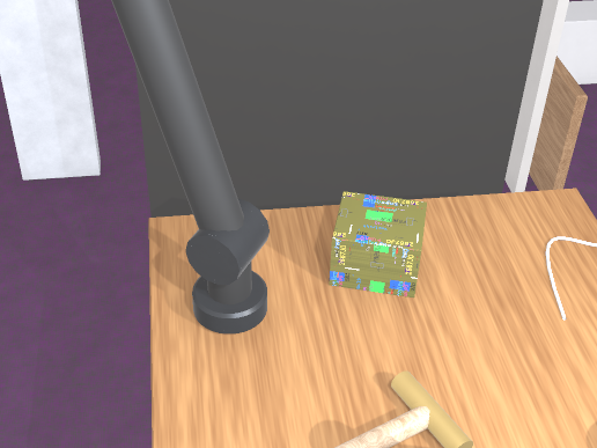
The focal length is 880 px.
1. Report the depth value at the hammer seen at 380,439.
0.94 m
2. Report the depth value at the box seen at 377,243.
1.09 m
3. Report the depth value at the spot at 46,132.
2.65 m
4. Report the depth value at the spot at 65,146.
2.69 m
